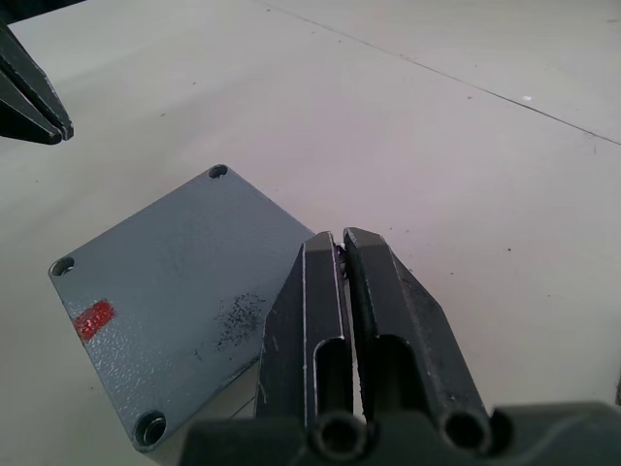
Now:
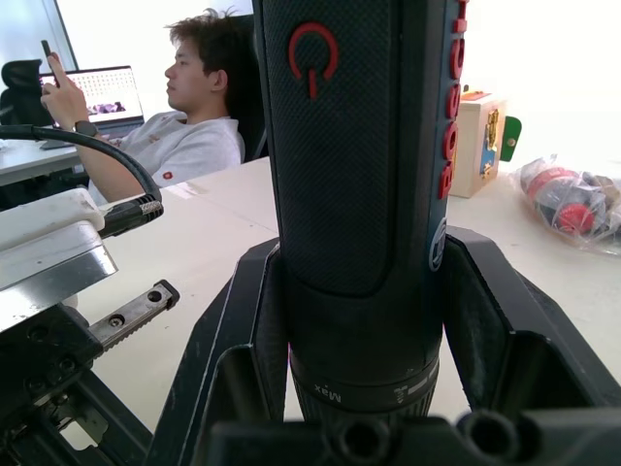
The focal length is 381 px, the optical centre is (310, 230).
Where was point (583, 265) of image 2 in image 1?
out of view
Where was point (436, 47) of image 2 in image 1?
out of view
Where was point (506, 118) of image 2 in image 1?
out of view
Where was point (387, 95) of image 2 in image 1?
moved
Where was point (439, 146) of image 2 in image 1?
out of view
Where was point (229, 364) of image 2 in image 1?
on the gripper
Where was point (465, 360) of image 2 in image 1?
on the gripper
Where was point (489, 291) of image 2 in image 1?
on the gripper
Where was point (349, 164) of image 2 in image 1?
out of view
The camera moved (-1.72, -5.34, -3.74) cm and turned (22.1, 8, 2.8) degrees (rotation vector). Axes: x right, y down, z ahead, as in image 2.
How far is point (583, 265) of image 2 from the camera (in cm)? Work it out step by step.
Same point in image 1: out of view, so can't triangulate
Estimated depth: about 37.3 cm
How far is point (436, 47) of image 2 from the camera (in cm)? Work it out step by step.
Same point in image 1: out of view, so can't triangulate
Estimated depth: about 5.7 cm
